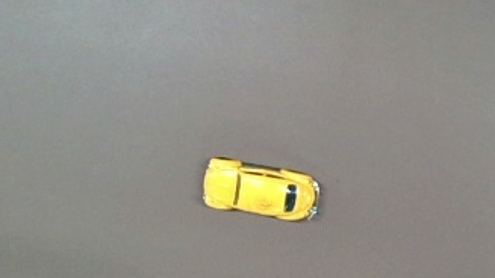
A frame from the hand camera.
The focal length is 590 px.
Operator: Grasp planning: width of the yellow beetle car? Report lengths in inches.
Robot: 1.8in
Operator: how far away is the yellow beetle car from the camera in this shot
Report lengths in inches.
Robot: 21.2in
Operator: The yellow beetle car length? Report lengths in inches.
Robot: 4.2in
